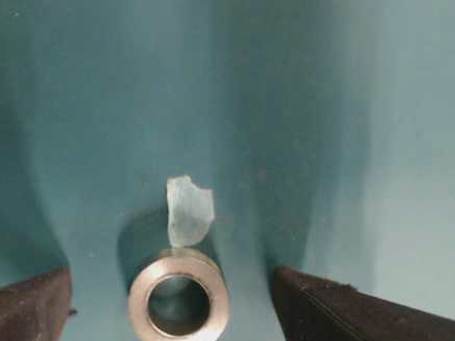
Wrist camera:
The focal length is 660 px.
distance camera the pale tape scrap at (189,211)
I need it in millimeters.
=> approximately 147 millimeters
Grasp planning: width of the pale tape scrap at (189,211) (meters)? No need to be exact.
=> approximately 0.01 meters
